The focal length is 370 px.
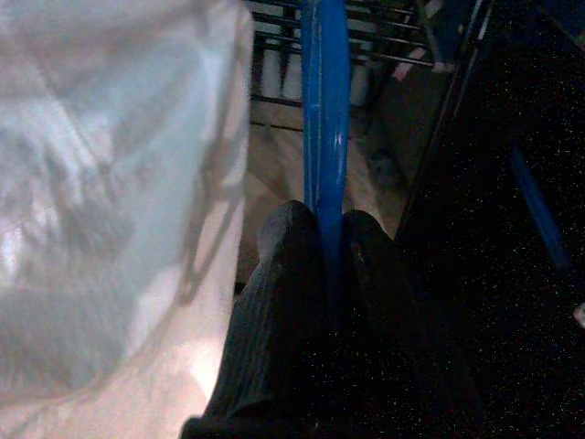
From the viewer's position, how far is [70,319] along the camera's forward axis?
0.741 ft

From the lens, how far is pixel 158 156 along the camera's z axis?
0.215 meters

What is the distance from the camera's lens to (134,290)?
0.249 meters

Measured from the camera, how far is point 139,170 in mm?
209

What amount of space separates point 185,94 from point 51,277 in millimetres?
128

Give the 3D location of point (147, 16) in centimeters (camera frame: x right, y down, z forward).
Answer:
(-7.0, -9.5, 17.7)

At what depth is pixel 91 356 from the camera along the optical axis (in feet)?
0.811

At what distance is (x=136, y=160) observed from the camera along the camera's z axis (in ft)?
0.674

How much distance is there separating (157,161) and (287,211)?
0.151 metres

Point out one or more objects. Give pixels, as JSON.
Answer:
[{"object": "hanger", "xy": [323, 110]}]

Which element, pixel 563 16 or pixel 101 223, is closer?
pixel 101 223

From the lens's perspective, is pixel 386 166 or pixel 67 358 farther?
pixel 386 166

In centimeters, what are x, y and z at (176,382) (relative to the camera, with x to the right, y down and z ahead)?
(-11.9, 17.1, 37.6)

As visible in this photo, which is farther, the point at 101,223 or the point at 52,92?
the point at 101,223

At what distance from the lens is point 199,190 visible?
0.248 m

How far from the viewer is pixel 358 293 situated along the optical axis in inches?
2.62

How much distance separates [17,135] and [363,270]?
0.549ft

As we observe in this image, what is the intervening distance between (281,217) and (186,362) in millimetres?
336
